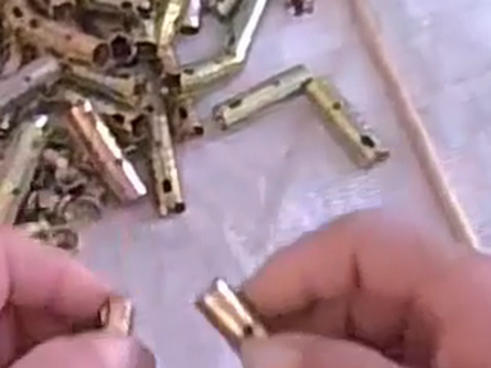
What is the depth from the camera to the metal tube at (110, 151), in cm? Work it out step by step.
Opposite edges: (72, 103), (136, 201)
True size across the line of sight ≈ 4.3 cm
Apparent size = √((136 − 72)² + (201 − 103)²) = 117 px
Focal length ≈ 1020 px
Distance from the camera = focal length × true size / apparent size = 1020 × 4.3 / 117 = 37.5 cm
